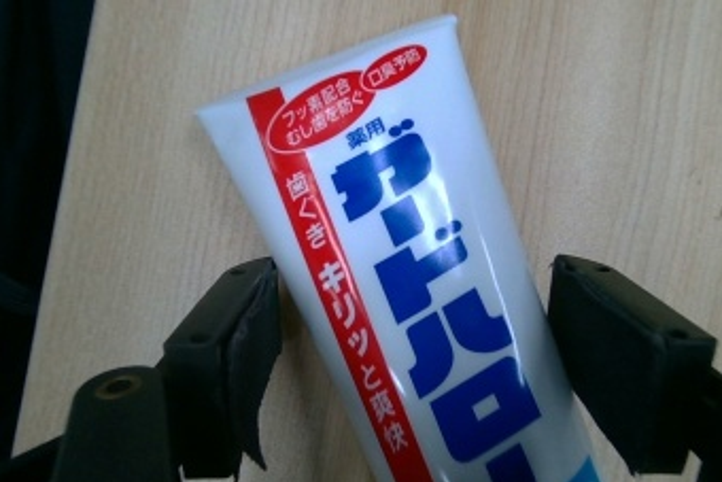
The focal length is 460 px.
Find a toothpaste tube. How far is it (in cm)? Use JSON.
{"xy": [351, 143], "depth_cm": 8.6}
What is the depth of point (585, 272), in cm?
8.1
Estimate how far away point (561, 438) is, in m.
0.082
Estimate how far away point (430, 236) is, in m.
0.087
